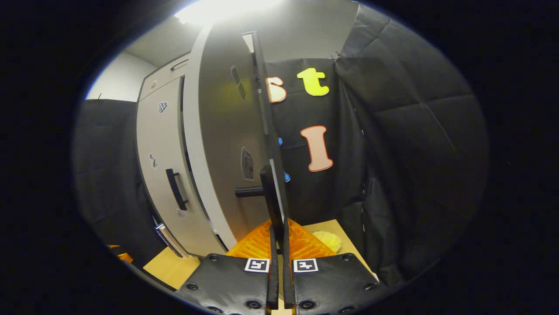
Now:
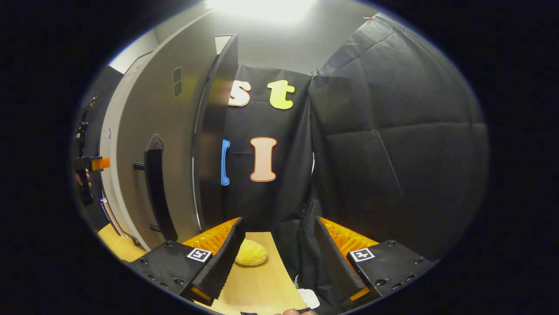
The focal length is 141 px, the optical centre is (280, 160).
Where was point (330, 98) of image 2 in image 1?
[365, 77]
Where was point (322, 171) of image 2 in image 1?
[377, 148]
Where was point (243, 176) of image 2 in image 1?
[301, 169]
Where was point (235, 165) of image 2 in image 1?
[290, 160]
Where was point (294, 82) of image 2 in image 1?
[321, 68]
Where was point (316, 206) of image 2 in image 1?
[376, 184]
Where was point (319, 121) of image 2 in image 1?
[362, 100]
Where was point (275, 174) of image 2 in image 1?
[331, 161]
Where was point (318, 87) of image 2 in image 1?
[346, 68]
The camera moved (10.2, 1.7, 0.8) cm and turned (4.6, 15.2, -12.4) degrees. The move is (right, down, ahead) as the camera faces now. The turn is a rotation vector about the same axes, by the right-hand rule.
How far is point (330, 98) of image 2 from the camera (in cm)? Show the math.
Match in image 1: (365, 77)
Lens distortion: too large to triangulate
Estimated depth ≈ 55.7 cm
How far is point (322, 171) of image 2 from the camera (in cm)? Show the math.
Match in image 1: (377, 148)
Lens distortion: too large to triangulate
Estimated depth ≈ 65.9 cm
